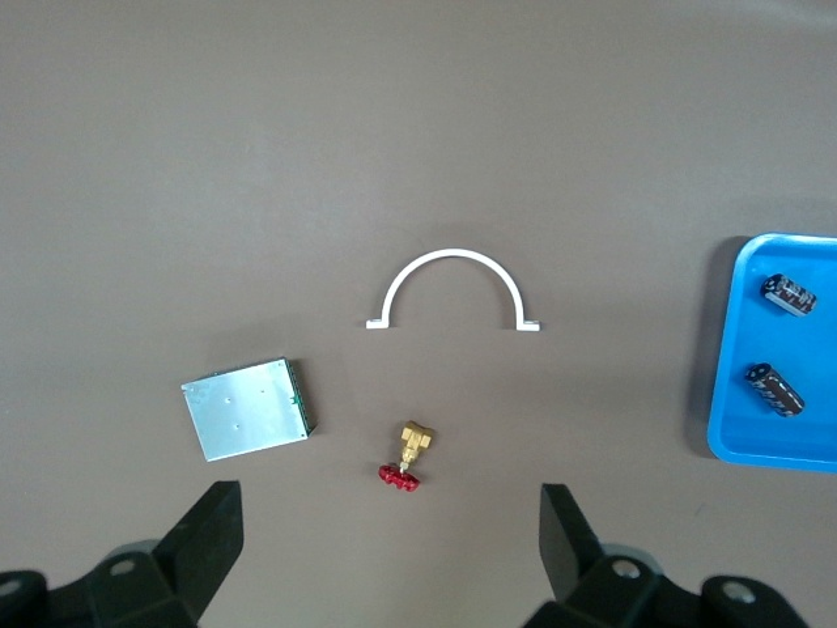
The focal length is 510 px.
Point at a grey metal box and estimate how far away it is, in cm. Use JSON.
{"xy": [245, 408], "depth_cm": 59.6}
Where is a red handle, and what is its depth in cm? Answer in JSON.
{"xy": [400, 478], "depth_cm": 60.1}
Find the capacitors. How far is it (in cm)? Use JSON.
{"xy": [774, 390], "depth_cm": 56.2}
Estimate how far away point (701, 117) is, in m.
0.560
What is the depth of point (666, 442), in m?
0.612
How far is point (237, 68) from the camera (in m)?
0.578
